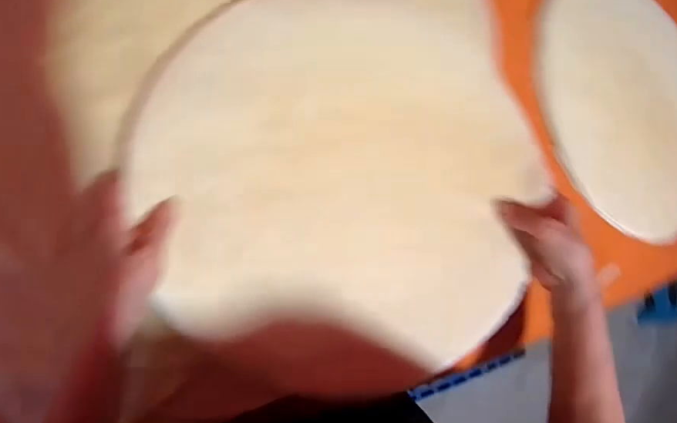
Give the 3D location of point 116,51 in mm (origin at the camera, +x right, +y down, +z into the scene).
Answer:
(-200, -142, 376)

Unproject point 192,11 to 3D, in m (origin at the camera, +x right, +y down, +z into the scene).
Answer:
(-0.135, -0.186, 0.398)

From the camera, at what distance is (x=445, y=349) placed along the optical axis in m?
0.43

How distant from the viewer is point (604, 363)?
0.36 m

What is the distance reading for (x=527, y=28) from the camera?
0.50m

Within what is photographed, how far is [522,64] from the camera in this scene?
49.8cm

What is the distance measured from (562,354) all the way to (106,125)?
0.45m

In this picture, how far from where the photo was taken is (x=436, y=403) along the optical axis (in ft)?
4.42

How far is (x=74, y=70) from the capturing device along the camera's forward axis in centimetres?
36.4

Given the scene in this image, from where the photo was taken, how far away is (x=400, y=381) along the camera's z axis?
1.366ft

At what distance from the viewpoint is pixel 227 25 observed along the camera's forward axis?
40.6 centimetres

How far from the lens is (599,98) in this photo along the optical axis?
1.713 feet

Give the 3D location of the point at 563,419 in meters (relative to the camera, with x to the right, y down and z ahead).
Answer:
(0.205, 0.192, 0.367)
